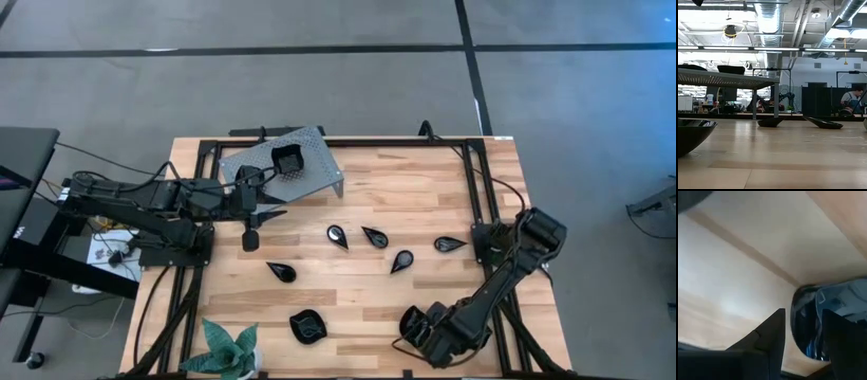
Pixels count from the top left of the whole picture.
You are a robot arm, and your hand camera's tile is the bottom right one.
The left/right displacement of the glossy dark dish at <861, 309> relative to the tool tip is 30 mm right.
